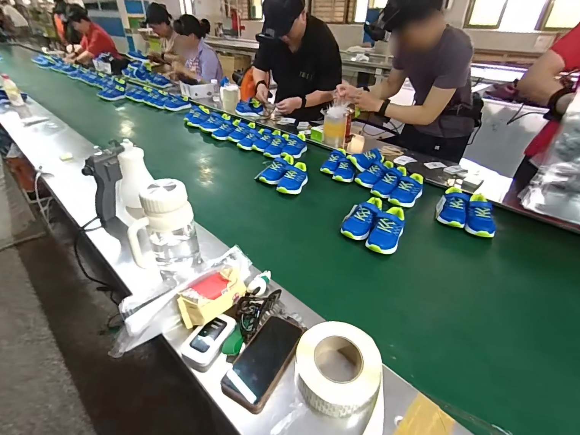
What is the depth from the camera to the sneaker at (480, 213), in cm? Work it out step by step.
Edges: (480, 193), (480, 237)
Real size across the line of sight ≈ 13.2 cm
Apparent size = 237 - 193 = 44 px
Focal length ≈ 300 px
Depth = focal length × real size / apparent size = 300 × 13.2 / 44 = 90.0 cm
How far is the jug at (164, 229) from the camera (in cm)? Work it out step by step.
Edges: (160, 178), (178, 281)
Real size across the line of sight ≈ 22.5 cm
Apparent size = √((178 - 160)² + (281 - 178)²) = 105 px
Depth = focal length × real size / apparent size = 300 × 22.5 / 105 = 64.3 cm
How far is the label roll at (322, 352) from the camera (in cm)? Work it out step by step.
Edges: (338, 321), (338, 417)
Real size across the line of sight ≈ 15.9 cm
Apparent size = 417 - 321 = 96 px
Depth = focal length × real size / apparent size = 300 × 15.9 / 96 = 49.7 cm
